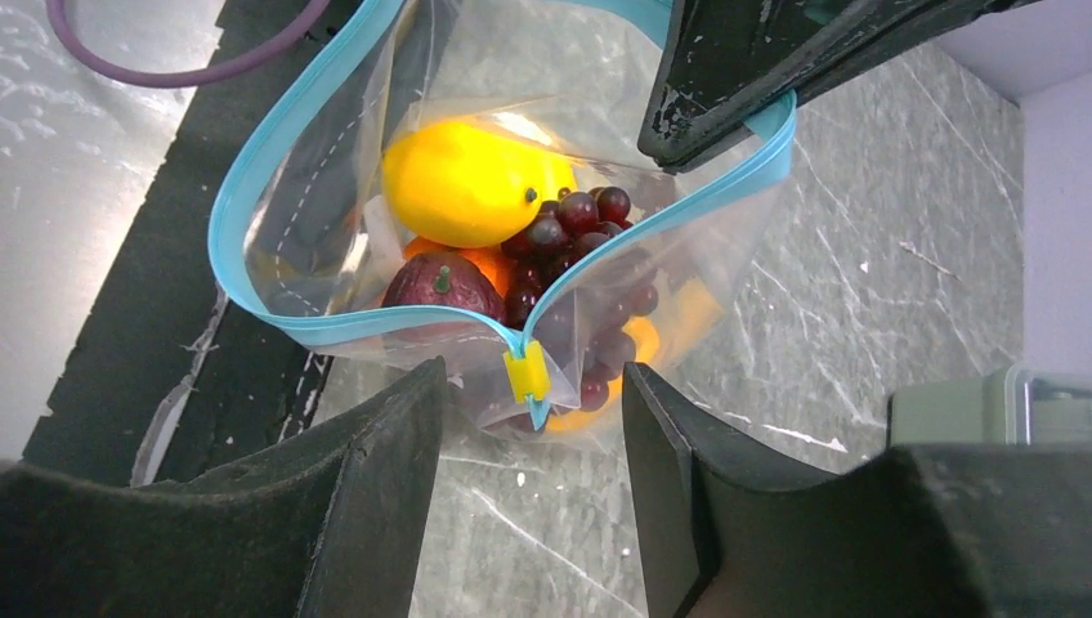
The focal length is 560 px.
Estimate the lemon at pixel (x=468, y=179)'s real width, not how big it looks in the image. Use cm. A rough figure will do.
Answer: 8
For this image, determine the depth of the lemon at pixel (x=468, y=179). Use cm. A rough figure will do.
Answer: 25
